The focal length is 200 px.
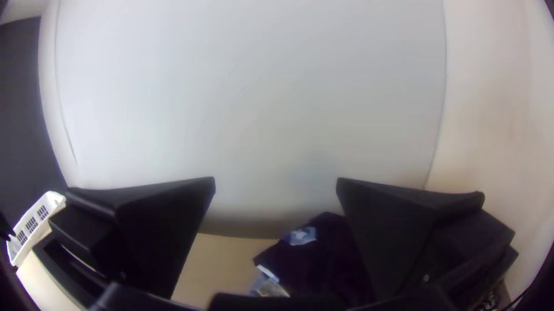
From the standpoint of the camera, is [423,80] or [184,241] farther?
[423,80]

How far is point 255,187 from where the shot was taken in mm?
616

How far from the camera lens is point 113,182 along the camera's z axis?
2.209 ft

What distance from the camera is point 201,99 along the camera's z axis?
526mm

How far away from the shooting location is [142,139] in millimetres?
579

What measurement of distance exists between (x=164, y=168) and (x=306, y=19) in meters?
0.657

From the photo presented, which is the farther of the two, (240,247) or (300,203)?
(300,203)

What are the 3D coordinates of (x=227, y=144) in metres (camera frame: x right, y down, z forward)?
(-0.146, 0.038, 0.568)

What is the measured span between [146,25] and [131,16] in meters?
0.091

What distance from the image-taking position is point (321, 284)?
0.221m

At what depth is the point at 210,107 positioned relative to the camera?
534mm

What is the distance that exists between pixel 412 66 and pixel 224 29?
1.764 ft

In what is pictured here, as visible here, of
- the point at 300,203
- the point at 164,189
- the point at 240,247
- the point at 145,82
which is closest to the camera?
the point at 164,189

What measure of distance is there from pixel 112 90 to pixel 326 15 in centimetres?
73.8

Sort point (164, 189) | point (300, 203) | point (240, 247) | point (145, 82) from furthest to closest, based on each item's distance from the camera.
1. point (300, 203)
2. point (145, 82)
3. point (240, 247)
4. point (164, 189)

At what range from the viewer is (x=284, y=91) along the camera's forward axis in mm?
508

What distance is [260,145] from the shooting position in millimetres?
563

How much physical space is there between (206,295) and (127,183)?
2.111 ft

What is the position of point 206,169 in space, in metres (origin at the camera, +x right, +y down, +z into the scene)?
(-0.230, 0.121, 0.603)

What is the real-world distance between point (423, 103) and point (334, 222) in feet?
1.514

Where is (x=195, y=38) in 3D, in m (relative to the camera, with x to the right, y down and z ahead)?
(-0.222, -0.256, 0.464)

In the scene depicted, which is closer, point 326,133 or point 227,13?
point 227,13

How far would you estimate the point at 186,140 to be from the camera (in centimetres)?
57.2
